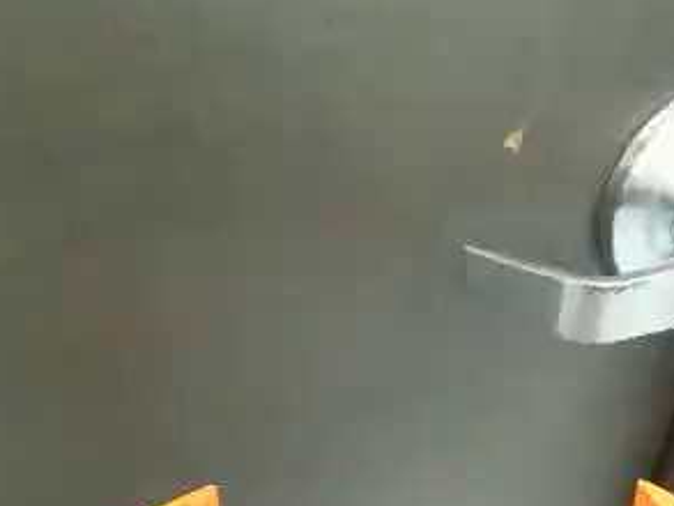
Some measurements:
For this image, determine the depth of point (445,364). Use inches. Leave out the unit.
9.5

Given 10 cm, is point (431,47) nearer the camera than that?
No

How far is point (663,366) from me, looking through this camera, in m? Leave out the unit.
0.296

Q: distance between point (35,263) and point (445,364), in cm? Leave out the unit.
15.6

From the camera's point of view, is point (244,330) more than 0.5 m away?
No

